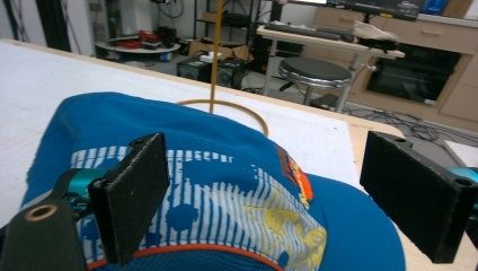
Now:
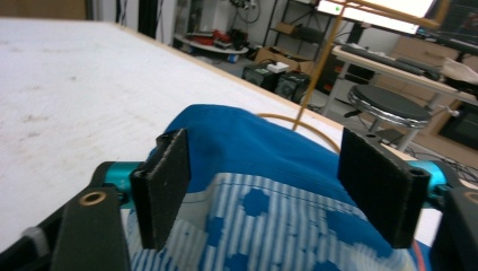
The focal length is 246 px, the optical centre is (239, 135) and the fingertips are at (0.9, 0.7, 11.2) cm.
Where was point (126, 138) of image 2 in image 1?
[27, 156]
